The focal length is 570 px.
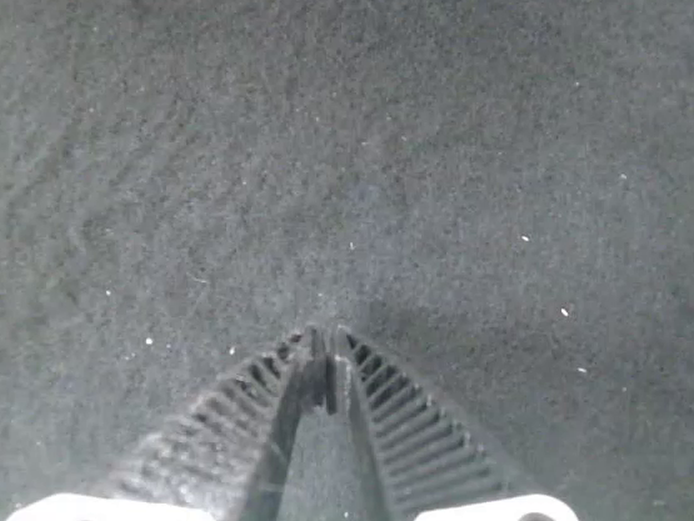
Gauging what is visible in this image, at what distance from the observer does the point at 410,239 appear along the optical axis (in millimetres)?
142

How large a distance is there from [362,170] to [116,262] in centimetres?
6.8

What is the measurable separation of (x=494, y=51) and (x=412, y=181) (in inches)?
1.50

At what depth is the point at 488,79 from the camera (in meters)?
0.14

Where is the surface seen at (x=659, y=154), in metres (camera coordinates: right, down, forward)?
(0.075, -0.026, 0.136)

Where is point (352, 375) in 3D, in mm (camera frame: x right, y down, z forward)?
(1, 23, 112)

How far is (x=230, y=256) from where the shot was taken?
0.479ft

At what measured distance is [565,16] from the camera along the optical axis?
139 mm

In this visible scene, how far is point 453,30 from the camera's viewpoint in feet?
0.47

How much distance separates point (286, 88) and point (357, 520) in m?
0.11

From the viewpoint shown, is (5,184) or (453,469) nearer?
(453,469)

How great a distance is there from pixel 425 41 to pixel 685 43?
0.205ft

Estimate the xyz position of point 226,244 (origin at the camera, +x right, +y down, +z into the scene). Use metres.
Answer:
(-0.031, -0.004, 0.146)

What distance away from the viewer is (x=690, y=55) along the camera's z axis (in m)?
0.14

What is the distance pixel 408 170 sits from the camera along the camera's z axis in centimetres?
14.2

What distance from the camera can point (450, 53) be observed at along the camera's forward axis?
142mm

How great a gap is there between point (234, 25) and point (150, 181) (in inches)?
1.82

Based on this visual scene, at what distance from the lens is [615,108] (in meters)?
0.14

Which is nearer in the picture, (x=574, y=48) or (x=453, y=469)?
(x=453, y=469)

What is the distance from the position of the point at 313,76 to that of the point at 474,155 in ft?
0.15
